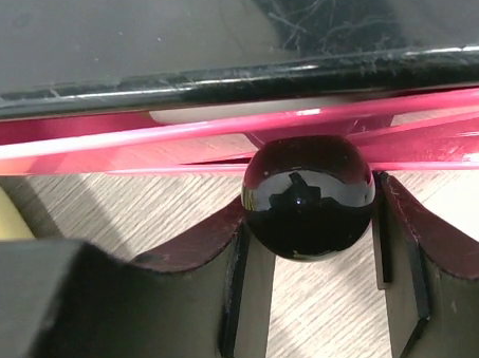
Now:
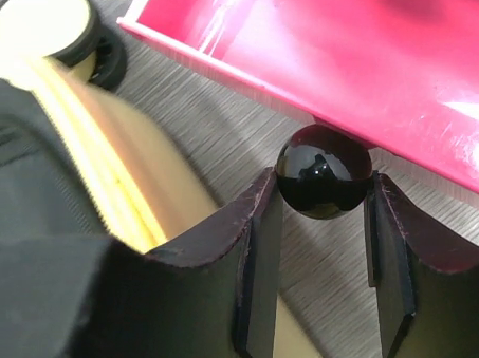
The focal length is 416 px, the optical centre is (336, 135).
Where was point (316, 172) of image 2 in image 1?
moved
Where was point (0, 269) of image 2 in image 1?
on the gripper
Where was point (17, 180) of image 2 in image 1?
out of view
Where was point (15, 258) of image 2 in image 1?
on the gripper
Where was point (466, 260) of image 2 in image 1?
on the gripper
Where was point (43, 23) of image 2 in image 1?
out of view
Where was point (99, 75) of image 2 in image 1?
out of view
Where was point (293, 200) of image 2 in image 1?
on the gripper
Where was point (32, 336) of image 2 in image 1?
on the gripper
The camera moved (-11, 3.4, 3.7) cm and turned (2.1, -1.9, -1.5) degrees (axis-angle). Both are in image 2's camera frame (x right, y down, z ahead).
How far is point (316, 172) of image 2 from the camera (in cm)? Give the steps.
Match in image 1: it moved, so can't triangulate
Depth by eye ≈ 12.9 cm
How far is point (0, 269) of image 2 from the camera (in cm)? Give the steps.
Match in image 1: it moves with the camera, so can't triangulate
Depth by eye ≈ 3.2 cm
